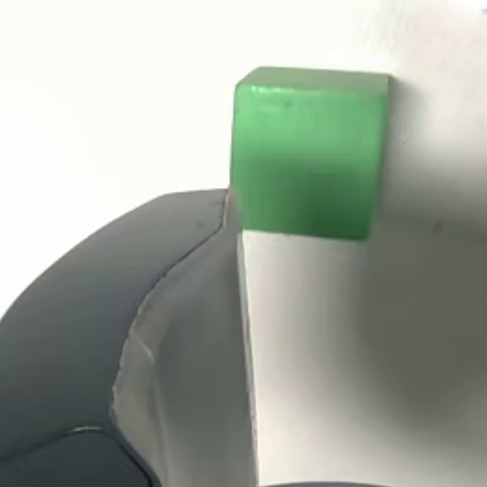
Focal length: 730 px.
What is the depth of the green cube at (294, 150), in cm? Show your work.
Actual size ~ 3.9 cm
Edge pixels: (232, 145), (381, 158)
Size in pixels = sqrt((381 - 232)**2 + (158 - 145)**2) = 150 px
Distance = focal length * actual size / size in pixels = 730 * 3.9 / 150 = 19.0 cm
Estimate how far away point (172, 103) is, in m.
0.234
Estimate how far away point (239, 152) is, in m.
0.195
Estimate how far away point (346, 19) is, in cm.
21.5
